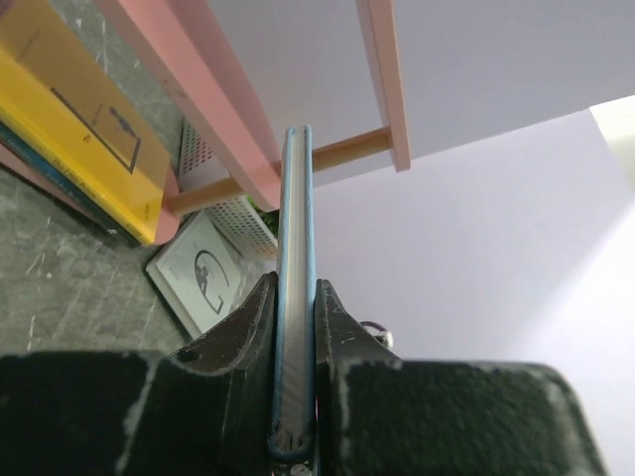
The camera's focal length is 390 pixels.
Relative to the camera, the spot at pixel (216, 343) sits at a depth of 8.4 cm.
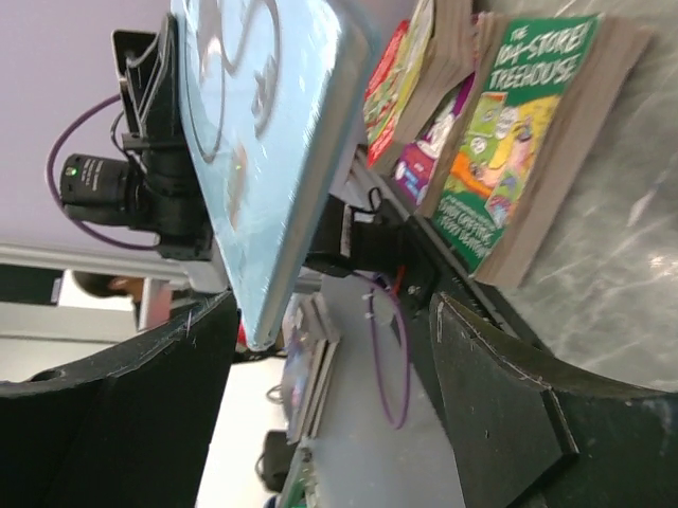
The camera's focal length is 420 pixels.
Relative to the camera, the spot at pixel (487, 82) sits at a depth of 37.6 cm.
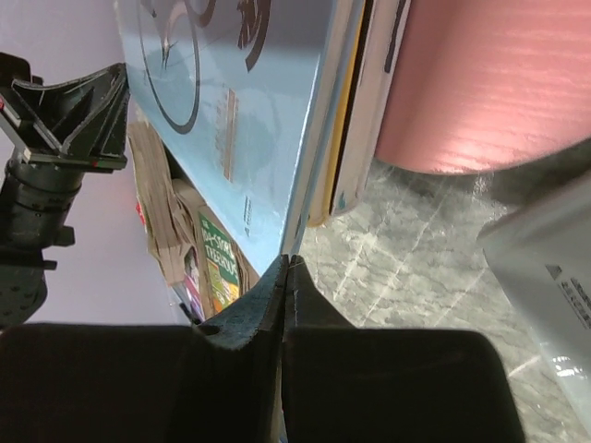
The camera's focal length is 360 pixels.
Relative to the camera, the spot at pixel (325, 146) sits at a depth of 12.5 cm.
